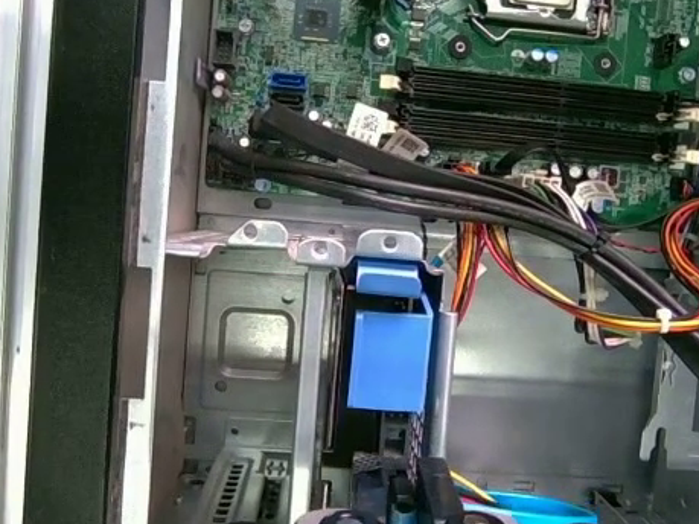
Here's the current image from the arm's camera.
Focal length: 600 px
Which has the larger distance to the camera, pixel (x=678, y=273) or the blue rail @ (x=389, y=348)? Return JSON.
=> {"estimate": "pixel (x=678, y=273)"}
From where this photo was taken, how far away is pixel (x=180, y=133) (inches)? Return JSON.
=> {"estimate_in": 10}
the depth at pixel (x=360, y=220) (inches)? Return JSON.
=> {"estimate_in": 12}
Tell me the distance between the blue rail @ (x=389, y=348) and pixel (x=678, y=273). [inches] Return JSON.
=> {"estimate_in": 7}
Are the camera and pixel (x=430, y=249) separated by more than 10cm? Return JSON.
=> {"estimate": true}
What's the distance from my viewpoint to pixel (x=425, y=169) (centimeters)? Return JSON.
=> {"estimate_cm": 23}
